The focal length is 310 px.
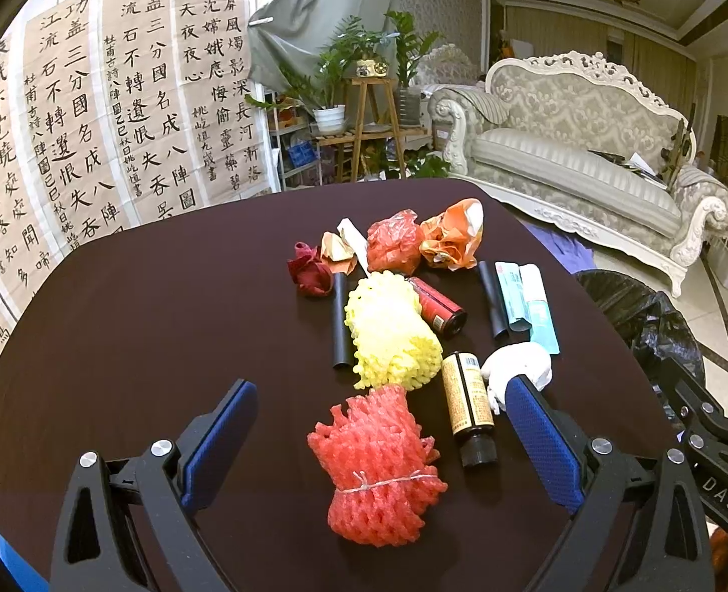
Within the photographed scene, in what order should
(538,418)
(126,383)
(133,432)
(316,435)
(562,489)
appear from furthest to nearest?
1. (126,383)
2. (133,432)
3. (316,435)
4. (538,418)
5. (562,489)

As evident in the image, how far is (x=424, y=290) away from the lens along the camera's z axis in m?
0.221

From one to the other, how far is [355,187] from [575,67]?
223.8 cm

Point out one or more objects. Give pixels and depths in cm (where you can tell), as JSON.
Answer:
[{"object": "red can", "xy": [437, 306], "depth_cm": 20.9}, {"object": "red foam net", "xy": [377, 466]}, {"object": "dark round table", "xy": [126, 321], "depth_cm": 24.2}, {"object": "white crumpled paper", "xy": [519, 366], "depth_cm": 15.4}, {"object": "yellow foam net", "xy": [392, 336]}, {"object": "brown bottle", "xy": [467, 406], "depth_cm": 15.1}]

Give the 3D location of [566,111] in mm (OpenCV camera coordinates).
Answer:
(1323, -1242, 1436)

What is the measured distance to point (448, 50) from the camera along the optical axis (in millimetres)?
2700

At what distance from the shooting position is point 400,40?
105.9cm

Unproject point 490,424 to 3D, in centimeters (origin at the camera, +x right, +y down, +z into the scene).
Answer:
(6.6, 6.7, 14.1)

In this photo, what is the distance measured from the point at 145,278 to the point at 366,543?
345mm

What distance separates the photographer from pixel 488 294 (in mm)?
234

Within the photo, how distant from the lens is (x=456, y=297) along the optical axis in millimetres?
245

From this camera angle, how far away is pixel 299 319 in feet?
0.774

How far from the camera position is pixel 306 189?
17.11 inches

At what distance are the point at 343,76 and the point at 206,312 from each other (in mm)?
1386

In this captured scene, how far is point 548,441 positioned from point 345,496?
0.082 metres

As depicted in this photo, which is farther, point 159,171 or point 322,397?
point 159,171

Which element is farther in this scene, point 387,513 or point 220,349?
point 220,349

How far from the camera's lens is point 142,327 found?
0.768 feet
